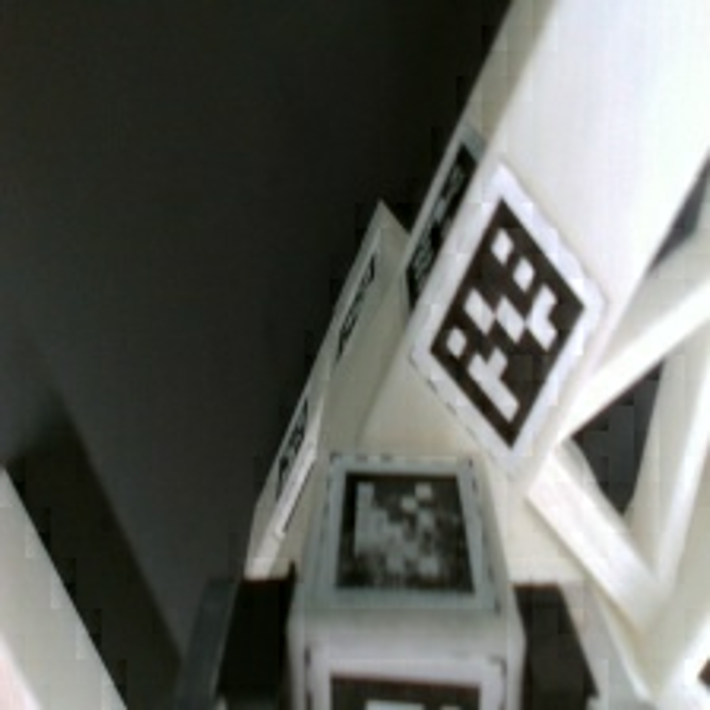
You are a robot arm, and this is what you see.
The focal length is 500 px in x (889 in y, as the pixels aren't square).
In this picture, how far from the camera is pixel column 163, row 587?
22.5 centimetres
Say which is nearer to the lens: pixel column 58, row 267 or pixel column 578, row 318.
pixel column 578, row 318
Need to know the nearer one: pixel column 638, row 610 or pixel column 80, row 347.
pixel column 638, row 610
